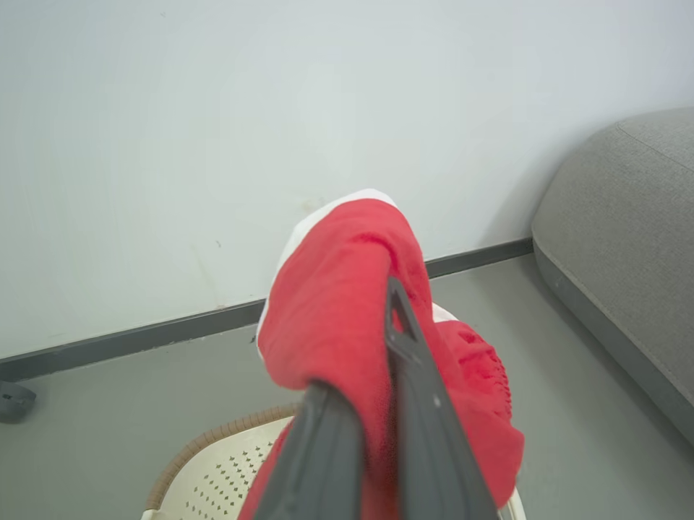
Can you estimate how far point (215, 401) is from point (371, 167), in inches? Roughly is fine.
approx. 16 in

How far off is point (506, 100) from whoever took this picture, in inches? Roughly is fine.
approx. 19 in

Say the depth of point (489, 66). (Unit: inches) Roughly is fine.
approx. 17 in

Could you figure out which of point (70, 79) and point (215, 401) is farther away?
point (215, 401)

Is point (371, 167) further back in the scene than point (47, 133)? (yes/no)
yes

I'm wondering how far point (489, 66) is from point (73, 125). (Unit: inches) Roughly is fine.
approx. 18 in

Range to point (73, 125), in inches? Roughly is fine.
approx. 14 in

